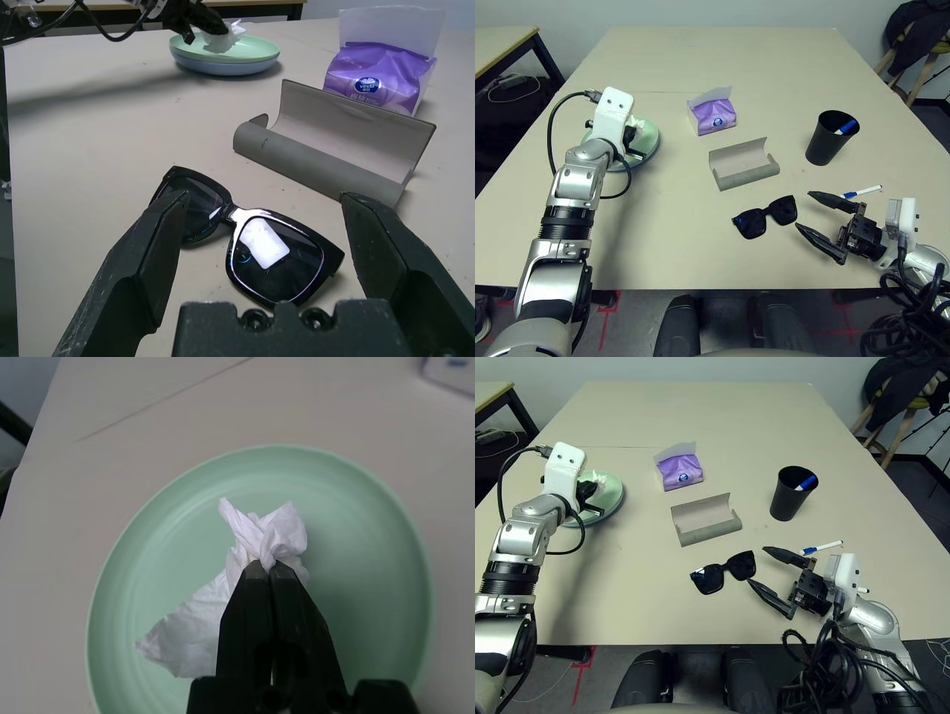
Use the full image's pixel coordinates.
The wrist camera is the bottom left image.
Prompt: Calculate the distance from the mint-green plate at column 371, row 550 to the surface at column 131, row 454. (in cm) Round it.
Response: 27 cm

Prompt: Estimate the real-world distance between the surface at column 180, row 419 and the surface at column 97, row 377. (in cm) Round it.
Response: 27 cm

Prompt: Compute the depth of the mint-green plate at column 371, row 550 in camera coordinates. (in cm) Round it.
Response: 16 cm

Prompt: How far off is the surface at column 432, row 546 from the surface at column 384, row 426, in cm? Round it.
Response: 10 cm

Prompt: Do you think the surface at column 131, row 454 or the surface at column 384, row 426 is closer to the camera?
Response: the surface at column 384, row 426

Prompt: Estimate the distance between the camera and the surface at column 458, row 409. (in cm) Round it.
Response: 19 cm

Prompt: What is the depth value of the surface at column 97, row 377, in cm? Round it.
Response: 48 cm

